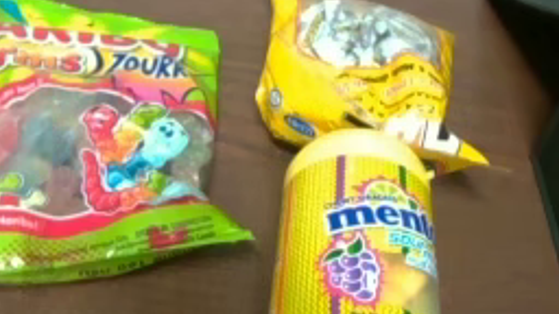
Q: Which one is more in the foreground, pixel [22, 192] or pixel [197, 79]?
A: Pixel [22, 192].
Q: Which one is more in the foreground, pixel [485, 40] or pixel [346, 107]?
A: Pixel [346, 107].
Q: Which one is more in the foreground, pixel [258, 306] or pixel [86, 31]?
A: Pixel [258, 306].
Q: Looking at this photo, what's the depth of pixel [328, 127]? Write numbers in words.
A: Thirty centimetres.
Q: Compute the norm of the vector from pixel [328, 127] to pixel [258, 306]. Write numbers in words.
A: Eight centimetres.
